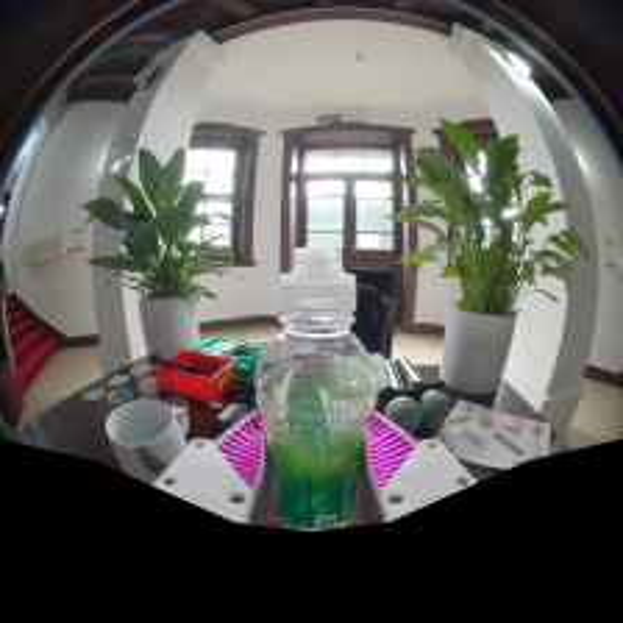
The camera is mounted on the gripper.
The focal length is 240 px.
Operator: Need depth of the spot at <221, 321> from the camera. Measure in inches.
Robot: approx. 126.4 in
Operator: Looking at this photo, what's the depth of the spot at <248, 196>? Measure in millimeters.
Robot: approx. 3058 mm
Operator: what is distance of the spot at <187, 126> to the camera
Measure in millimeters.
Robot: approx. 1118 mm
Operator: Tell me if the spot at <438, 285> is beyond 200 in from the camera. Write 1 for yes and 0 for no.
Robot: 0
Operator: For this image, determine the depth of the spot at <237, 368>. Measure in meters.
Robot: approx. 0.428 m
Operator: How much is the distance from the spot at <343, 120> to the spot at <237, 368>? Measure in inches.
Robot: approx. 141.7 in
